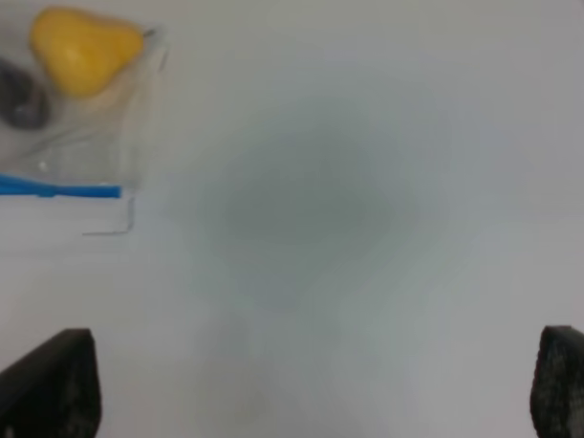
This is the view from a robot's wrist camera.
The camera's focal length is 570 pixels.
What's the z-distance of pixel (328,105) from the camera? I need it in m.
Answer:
Around 0.511 m
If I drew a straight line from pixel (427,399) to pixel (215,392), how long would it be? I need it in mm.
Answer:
Around 135 mm
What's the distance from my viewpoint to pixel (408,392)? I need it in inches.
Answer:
Around 14.4 in
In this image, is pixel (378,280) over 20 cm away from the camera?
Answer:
Yes
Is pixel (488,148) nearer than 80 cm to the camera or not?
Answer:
Yes
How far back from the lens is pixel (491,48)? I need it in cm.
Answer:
Around 54.8 cm
